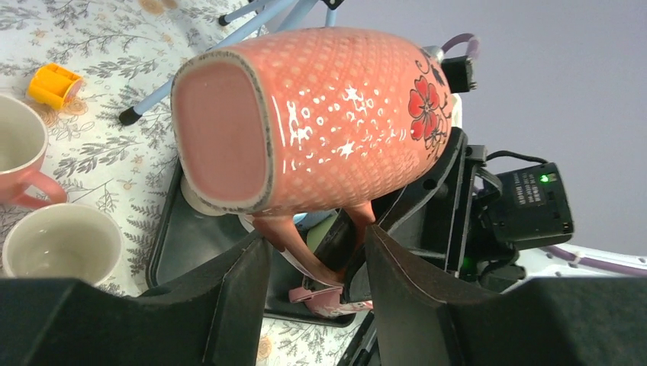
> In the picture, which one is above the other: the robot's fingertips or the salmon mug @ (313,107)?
the salmon mug @ (313,107)
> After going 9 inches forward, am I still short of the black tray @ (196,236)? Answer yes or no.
no
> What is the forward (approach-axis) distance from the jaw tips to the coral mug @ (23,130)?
15.6 centimetres
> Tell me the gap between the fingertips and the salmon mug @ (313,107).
7.0 centimetres
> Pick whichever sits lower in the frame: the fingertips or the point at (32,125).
the fingertips
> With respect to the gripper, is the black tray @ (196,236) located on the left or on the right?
left
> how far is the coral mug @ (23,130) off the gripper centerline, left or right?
left: 28.3 centimetres
